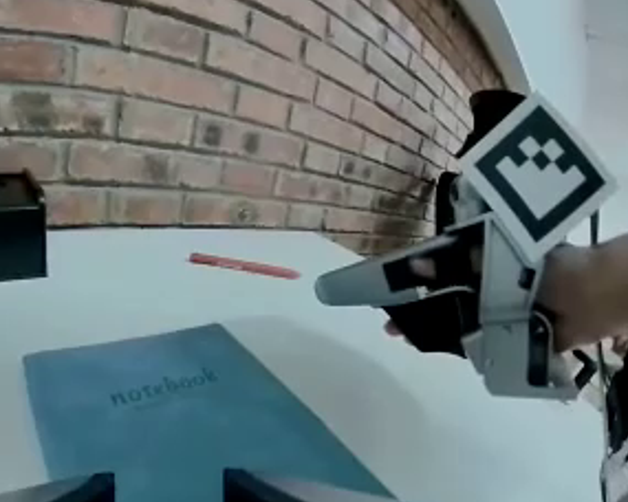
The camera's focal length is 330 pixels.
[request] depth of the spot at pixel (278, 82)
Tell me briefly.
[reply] The estimated depth of the spot at pixel (278, 82) from the camera is 54.9 cm.
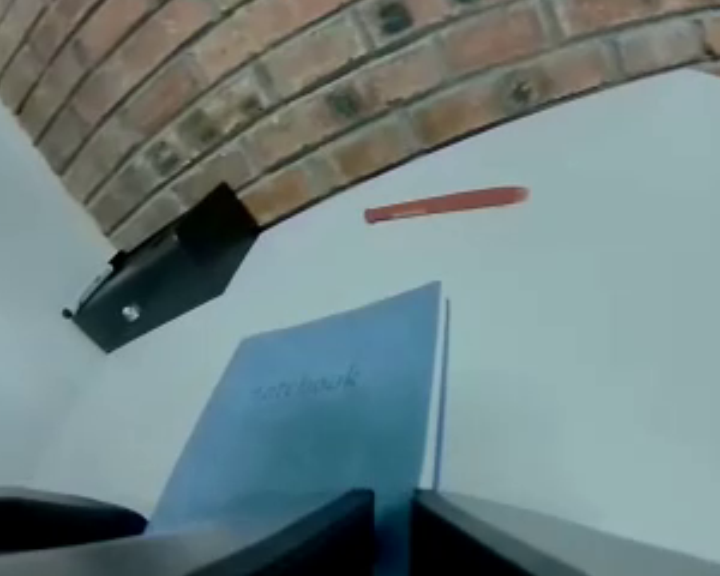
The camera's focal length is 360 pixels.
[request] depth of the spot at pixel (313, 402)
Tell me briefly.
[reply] The estimated depth of the spot at pixel (313, 402) from the camera is 15.6 cm.
